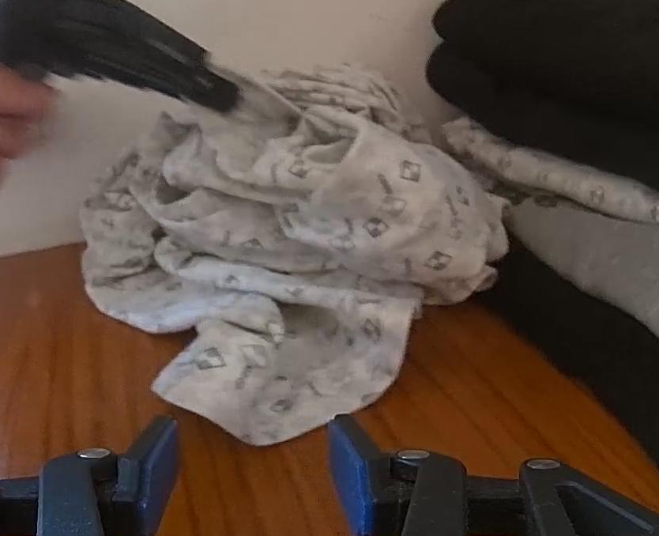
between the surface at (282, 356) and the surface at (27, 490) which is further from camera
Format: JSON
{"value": "surface at (282, 356)"}
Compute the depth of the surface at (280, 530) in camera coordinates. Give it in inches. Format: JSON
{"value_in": 7}
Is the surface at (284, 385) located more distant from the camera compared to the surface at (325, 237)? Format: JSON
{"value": false}
